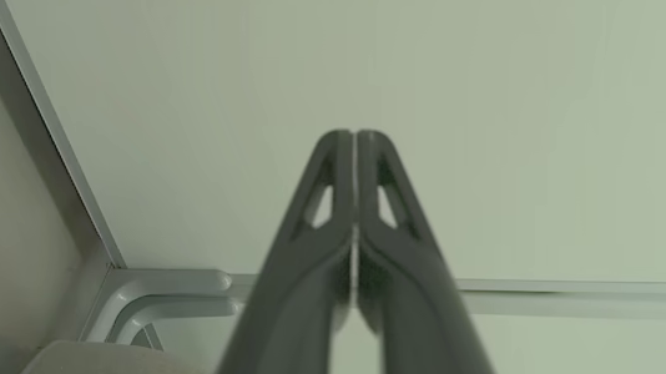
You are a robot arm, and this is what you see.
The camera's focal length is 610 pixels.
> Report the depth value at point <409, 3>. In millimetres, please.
585 mm.
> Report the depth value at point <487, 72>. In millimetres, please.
633 mm.
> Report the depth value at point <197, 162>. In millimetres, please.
775 mm.
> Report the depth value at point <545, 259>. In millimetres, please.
838 mm.
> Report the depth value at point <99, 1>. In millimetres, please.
619 mm.
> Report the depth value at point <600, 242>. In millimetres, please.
798 mm.
